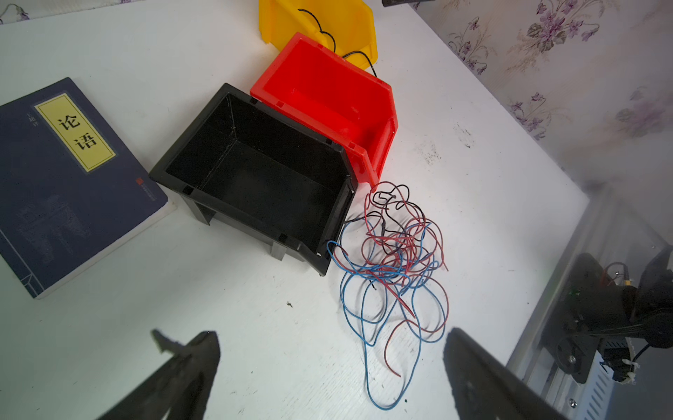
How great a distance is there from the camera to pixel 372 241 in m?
0.317

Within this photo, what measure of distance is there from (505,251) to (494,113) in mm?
282

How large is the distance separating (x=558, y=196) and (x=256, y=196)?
0.558 m

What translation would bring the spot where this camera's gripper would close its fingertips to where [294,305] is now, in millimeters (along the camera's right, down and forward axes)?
(-42, 53, 169)

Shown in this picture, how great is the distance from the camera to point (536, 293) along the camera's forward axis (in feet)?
1.194

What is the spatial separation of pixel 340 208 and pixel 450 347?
7.53 inches

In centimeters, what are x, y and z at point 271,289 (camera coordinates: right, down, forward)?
(-6.7, 8.6, 26.3)

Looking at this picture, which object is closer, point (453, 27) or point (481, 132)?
point (481, 132)

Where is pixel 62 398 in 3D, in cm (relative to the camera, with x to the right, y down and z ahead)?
(-22.1, 14.8, 19.3)

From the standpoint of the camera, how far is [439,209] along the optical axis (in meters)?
0.367

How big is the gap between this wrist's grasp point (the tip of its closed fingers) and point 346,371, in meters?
0.199

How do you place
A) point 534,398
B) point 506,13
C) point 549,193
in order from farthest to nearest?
point 506,13 → point 549,193 → point 534,398

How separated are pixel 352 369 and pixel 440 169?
30.9 centimetres

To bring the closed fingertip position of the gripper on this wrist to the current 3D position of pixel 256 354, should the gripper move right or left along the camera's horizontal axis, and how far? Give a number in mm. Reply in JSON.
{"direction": "left", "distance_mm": 77}

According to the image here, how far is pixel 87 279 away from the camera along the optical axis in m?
0.223

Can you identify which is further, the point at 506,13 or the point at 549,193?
the point at 506,13

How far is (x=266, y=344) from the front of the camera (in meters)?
0.244

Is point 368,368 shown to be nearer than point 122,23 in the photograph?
Yes

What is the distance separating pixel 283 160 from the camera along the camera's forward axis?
30.8 centimetres

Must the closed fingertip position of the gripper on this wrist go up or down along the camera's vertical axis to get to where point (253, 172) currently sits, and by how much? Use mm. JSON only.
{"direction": "up", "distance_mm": 92}

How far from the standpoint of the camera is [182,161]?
0.728ft

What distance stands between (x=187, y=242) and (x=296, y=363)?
168mm

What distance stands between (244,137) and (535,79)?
63.8 cm

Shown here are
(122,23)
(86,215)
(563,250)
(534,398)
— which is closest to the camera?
(534,398)

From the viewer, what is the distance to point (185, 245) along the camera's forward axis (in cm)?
25.5

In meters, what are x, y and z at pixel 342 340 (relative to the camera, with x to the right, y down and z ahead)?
(0.012, 0.140, 0.265)

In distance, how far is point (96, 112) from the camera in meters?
0.263
